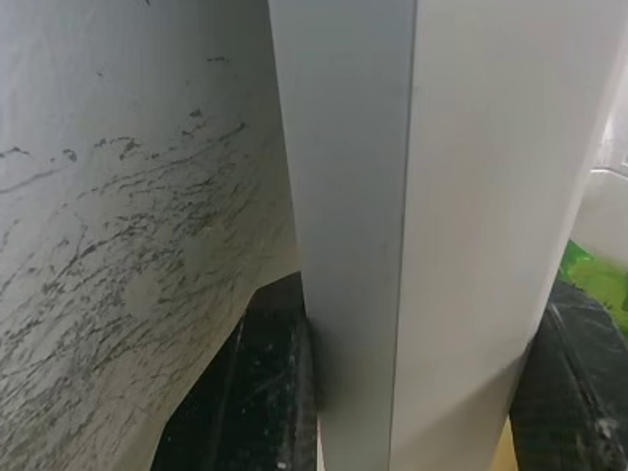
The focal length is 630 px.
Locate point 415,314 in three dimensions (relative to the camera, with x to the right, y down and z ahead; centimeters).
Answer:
(1.1, 0.9, 6.9)

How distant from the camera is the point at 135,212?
9.0 cm

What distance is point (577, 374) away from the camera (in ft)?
0.211

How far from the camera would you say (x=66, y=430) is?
0.095 metres

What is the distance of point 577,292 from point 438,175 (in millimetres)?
30

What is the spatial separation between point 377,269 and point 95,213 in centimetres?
3.9

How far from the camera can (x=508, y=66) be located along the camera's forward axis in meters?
0.053

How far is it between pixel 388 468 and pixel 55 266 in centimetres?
5.3

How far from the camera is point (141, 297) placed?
0.325ft

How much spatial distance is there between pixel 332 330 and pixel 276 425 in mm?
15

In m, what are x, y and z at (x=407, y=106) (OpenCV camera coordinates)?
(0.008, -0.011, 0.056)

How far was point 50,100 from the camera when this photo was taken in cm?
7.1

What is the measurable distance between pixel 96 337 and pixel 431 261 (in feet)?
0.177

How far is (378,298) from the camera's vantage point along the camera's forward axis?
0.068m

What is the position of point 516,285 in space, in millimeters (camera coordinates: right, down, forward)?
(22, 5, 66)

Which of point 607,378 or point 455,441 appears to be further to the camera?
point 455,441

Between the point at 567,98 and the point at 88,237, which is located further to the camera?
the point at 88,237

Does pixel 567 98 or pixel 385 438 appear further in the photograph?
pixel 385 438

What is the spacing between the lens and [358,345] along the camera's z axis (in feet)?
0.241

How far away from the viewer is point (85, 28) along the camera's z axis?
0.233 ft
